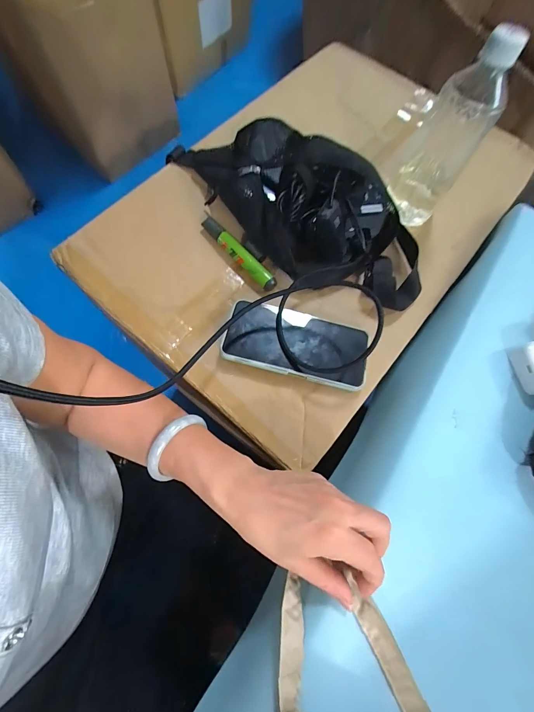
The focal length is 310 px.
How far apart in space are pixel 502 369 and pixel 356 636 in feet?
0.933

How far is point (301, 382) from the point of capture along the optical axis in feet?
1.131

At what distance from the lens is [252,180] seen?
378 millimetres

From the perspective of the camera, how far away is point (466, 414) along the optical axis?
30.6 centimetres

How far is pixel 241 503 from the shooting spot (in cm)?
24.3

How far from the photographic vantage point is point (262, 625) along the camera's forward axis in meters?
0.307

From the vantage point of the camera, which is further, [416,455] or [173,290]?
[173,290]

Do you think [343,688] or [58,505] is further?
[58,505]

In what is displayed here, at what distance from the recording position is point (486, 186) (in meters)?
0.446

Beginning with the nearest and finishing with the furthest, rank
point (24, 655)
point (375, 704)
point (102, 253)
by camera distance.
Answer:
point (375, 704), point (24, 655), point (102, 253)

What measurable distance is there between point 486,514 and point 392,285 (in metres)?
0.246

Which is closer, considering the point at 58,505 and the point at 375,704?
the point at 375,704

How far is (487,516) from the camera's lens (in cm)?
28.2

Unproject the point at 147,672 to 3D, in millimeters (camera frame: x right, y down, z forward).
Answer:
(-180, 477, 463)

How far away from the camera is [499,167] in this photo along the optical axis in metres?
0.458

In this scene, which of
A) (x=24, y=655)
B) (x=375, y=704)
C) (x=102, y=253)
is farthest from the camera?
(x=102, y=253)

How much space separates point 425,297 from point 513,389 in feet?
0.453

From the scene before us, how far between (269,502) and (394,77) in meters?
0.620

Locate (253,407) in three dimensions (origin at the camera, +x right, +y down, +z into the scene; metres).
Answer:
(-0.014, 0.057, 0.338)

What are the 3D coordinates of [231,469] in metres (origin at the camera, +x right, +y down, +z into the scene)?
(-0.030, 0.096, 0.260)

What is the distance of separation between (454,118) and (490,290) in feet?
0.601

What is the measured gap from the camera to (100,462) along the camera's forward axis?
388 millimetres

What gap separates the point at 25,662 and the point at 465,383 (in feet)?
1.614
